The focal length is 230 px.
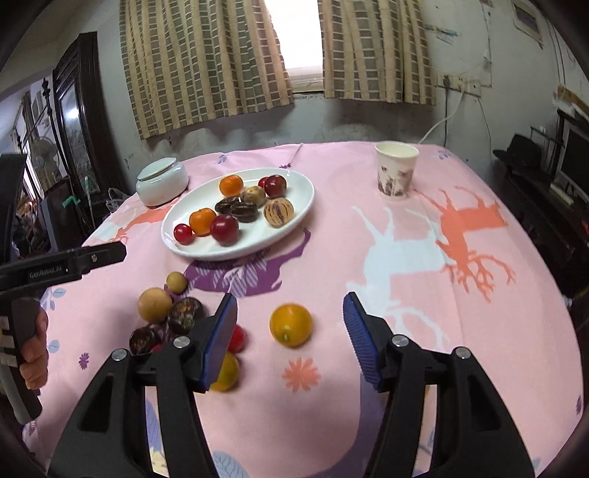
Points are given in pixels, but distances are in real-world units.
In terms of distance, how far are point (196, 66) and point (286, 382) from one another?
3.807 ft

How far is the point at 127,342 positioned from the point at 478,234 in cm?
47.7

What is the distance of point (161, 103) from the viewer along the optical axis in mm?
885

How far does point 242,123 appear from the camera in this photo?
1008 millimetres

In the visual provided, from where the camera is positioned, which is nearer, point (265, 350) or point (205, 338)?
point (205, 338)

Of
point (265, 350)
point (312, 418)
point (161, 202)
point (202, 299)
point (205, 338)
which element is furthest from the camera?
point (161, 202)

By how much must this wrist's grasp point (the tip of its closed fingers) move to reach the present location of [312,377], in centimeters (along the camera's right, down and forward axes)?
(1.7, 7.9, 3.7)

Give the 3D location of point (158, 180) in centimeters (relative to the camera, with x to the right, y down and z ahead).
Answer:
(-29.9, -13.5, 43.4)

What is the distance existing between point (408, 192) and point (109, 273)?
0.545 metres

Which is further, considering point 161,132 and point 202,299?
point 161,132

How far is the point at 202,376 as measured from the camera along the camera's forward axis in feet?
0.204

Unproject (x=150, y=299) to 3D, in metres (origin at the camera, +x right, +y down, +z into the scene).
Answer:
(-0.162, 0.068, 0.216)

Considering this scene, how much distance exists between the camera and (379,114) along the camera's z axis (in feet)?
2.818

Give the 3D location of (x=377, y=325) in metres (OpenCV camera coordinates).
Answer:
(0.037, 0.037, 0.088)

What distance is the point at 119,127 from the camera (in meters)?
1.080

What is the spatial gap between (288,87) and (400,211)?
848mm

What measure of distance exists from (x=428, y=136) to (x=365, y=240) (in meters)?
0.891

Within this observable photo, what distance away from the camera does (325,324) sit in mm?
204

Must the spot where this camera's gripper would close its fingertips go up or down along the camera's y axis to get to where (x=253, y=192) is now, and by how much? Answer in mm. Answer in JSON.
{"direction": "up", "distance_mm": 115}

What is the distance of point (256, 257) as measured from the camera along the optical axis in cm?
29.0

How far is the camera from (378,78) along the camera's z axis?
0.636 metres

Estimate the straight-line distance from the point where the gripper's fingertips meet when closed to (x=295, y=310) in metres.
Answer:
0.062

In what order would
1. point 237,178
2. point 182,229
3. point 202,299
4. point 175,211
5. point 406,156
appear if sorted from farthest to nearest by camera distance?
point 237,178, point 175,211, point 182,229, point 406,156, point 202,299

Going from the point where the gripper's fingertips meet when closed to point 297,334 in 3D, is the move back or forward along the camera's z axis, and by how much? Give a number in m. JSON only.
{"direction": "forward", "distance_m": 0.045}

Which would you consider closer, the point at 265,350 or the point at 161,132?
the point at 265,350

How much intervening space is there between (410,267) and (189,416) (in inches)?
9.89

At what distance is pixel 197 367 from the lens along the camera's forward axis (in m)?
0.066
